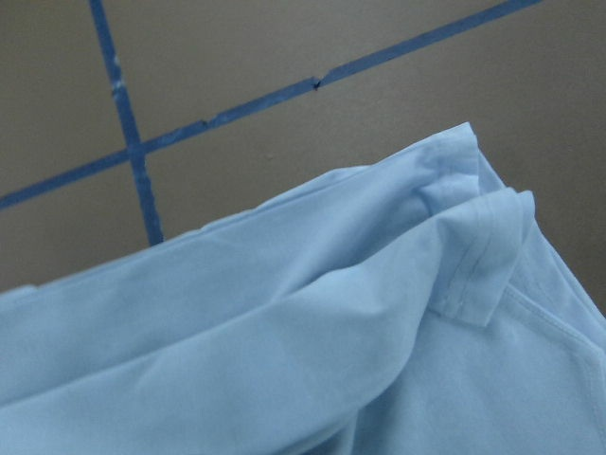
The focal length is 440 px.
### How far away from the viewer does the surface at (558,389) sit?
around 0.199 meters

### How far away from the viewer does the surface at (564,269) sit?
around 0.219 meters

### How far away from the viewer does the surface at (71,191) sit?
around 0.274 meters

